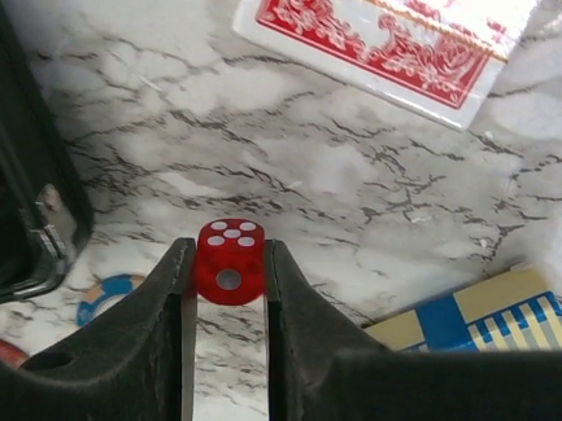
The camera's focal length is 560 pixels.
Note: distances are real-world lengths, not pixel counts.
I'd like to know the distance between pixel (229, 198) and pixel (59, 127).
Measured point to point, pixel (229, 198) and pixel (59, 127) are 5.5 centimetres apart.

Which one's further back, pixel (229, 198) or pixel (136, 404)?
Comparing pixel (136, 404) and pixel (229, 198), the more distant object is pixel (229, 198).

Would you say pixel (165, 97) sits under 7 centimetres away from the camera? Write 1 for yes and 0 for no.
0

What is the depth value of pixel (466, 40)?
Pixel (466, 40) lies at roughly 13.3 centimetres from the camera.

